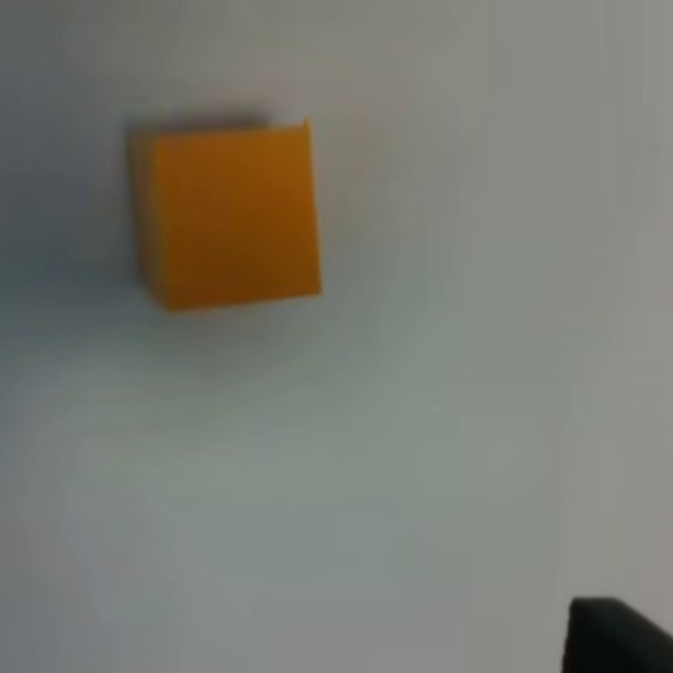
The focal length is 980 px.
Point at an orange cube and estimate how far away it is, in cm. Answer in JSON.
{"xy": [225, 209], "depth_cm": 23.3}
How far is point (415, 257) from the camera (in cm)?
28.1
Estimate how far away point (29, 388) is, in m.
0.264
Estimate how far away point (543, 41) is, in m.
0.277
